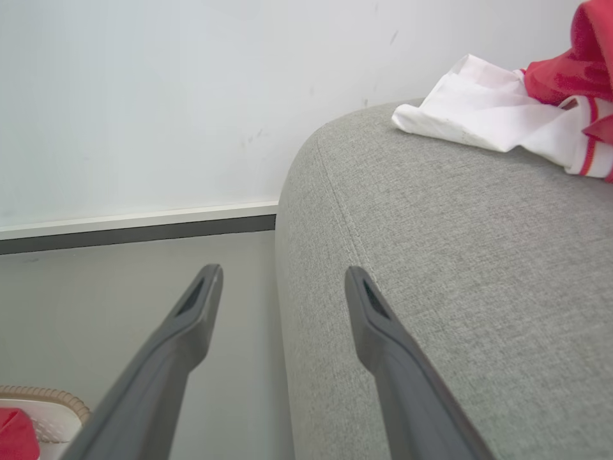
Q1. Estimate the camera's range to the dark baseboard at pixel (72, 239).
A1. approximately 608 millimetres

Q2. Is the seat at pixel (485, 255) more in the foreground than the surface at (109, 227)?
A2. yep

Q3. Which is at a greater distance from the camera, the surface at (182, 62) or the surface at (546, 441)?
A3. the surface at (182, 62)

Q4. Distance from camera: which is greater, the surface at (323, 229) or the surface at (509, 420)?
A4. the surface at (323, 229)

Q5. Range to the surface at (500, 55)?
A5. approximately 524 millimetres

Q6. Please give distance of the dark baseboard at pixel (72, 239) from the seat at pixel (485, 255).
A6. approximately 736 millimetres

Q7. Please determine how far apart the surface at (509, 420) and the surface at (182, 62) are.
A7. approximately 534 millimetres

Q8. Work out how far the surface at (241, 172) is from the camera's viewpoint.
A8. approximately 584 millimetres

